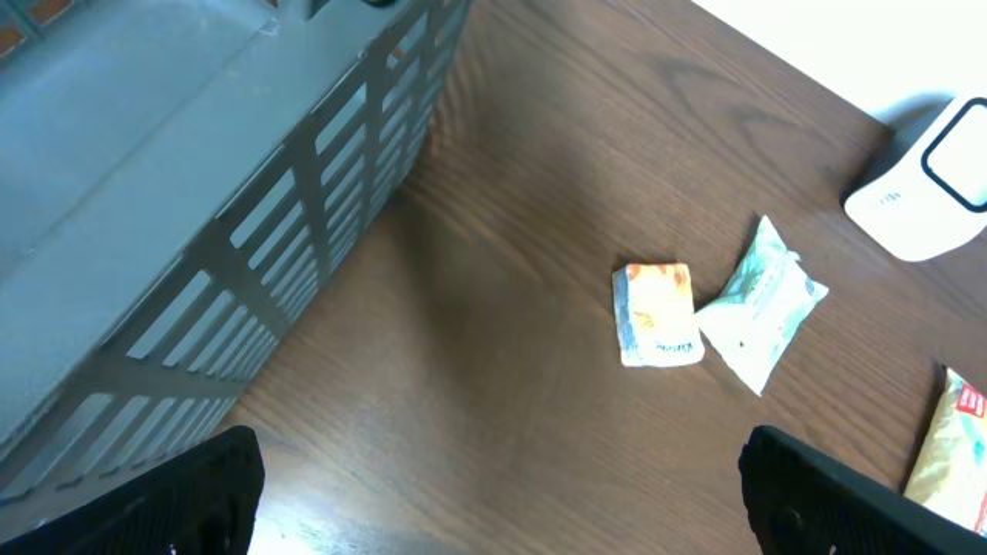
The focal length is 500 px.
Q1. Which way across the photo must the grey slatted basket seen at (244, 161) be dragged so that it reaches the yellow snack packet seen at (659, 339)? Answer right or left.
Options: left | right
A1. right

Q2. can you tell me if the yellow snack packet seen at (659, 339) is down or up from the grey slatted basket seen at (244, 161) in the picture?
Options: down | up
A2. down

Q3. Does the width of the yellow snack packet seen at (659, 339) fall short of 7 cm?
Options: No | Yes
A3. Yes

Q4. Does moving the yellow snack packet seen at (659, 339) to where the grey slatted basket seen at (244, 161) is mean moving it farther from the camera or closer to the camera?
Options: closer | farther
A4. closer

